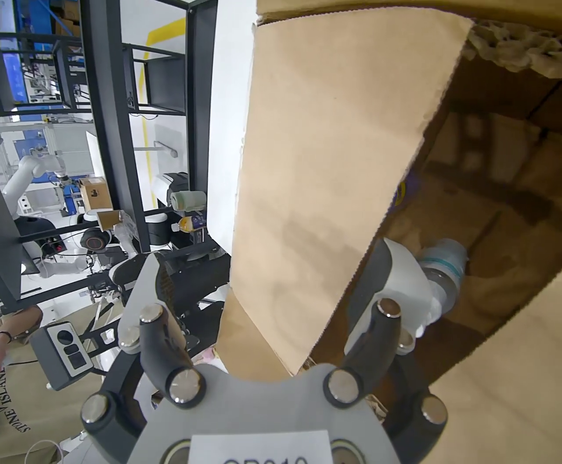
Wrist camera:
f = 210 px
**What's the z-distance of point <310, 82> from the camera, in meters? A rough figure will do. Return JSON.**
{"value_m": 0.11}

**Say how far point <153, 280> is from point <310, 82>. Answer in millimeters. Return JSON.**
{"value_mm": 125}

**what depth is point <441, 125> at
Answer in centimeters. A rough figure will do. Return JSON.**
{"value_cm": 19}

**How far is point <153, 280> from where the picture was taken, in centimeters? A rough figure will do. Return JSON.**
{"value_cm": 10}

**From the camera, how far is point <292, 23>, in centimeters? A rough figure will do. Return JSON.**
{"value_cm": 11}

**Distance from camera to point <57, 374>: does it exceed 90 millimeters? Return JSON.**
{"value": true}

